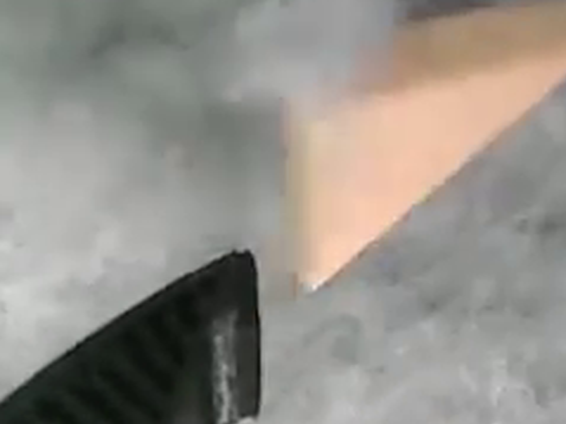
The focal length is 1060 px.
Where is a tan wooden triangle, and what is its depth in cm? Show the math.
Pixel: (455, 79)
Edges: (294, 208), (540, 3)
Span in the image = √((540 - 294)² + (208 - 3)²) = 320 px
Actual span ≈ 3.8 cm
Depth = focal length · actual span / span in the image = 1060 · 3.8 / 320 = 12.6 cm
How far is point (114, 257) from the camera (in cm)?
13.3
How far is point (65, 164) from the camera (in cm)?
12.5
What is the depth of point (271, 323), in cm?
14.1
